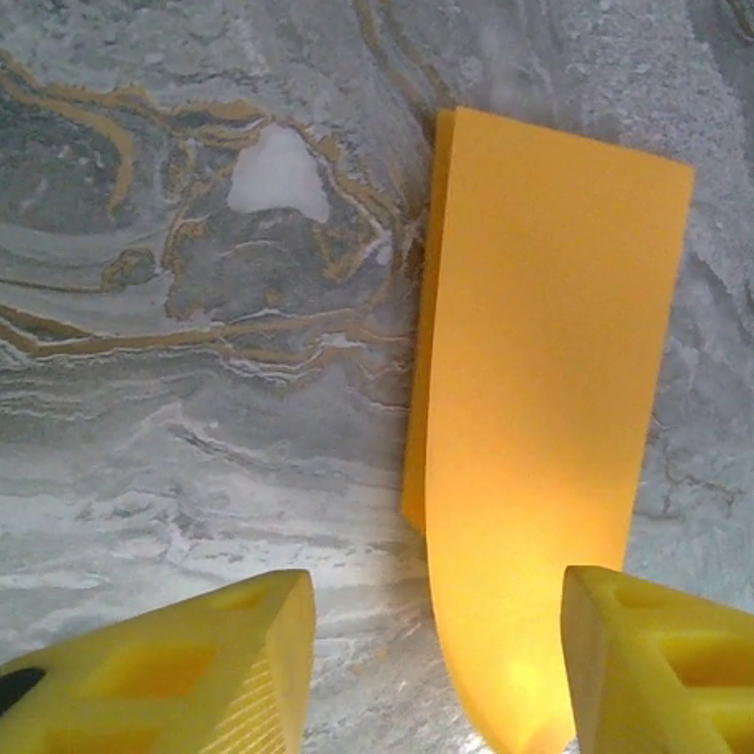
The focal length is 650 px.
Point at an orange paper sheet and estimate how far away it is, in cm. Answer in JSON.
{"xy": [554, 246], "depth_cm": 17.0}
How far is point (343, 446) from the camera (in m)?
0.152
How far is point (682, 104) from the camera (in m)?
0.195
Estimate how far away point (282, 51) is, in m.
0.122
